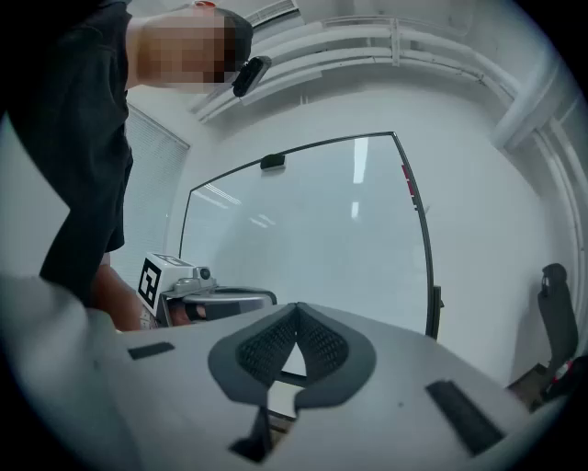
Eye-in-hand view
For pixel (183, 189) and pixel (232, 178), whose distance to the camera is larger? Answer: Pixel (183, 189)
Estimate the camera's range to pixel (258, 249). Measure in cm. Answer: Around 53 centimeters
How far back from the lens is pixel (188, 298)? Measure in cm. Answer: Around 13 centimeters
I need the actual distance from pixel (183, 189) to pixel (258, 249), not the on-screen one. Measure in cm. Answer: Around 118 centimeters
